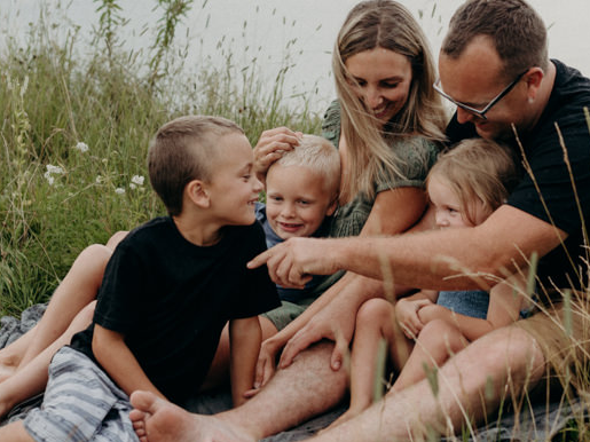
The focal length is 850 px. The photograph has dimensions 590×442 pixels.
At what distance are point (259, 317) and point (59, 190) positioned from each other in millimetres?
1704

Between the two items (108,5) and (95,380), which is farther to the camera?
(108,5)

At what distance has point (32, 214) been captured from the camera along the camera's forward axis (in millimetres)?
4352

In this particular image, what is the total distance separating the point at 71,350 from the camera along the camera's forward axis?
9.73ft

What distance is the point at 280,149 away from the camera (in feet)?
11.3

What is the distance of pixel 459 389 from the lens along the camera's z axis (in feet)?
8.62

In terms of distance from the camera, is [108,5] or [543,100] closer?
[543,100]

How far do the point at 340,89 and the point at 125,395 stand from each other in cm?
148

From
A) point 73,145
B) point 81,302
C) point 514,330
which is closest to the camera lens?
point 514,330

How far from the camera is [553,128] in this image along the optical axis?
294 centimetres

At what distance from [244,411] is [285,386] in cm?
18

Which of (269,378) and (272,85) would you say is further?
(272,85)

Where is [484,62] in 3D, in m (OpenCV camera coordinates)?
(0.65, -0.55, 2.87)

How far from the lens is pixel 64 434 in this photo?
2702 millimetres

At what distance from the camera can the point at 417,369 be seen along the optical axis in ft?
9.57

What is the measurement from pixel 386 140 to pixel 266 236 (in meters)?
0.67

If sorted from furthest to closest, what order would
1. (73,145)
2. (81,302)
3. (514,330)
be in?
(73,145) > (81,302) > (514,330)

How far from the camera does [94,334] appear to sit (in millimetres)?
2921

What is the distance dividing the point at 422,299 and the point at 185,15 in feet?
11.5

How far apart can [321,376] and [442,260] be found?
0.71 metres

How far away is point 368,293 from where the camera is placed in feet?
10.7

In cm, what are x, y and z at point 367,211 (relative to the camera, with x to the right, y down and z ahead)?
(30, -4, 347)

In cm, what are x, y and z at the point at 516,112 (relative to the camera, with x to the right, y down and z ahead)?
(80, -39, 301)
